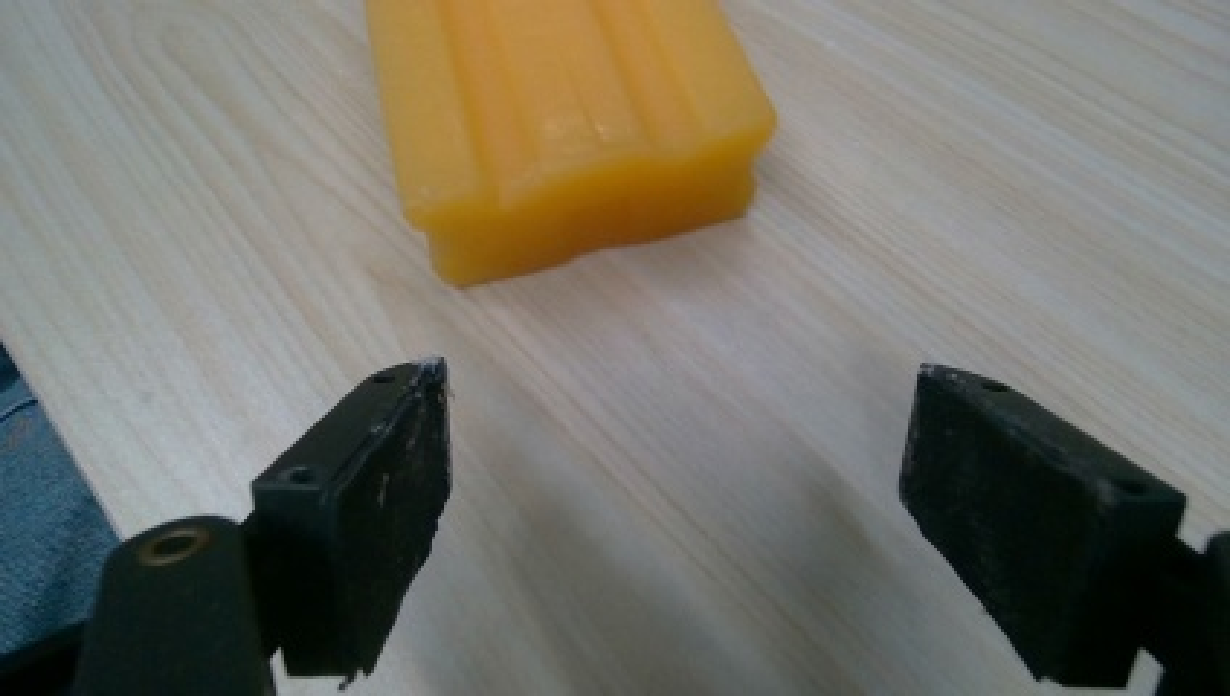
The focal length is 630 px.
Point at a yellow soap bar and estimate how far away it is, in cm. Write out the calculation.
Position in the image: (578, 111)
Edge pixels: (390, 142), (767, 142)
Size in pixels = 767 − 390 = 377 px
Physical size ≈ 7.1 cm
Depth = focal length × physical size / size in pixels = 630 × 7.1 / 377 = 11.9 cm
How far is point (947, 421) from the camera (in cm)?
8.4
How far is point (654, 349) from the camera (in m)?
0.14
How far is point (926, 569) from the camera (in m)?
0.12
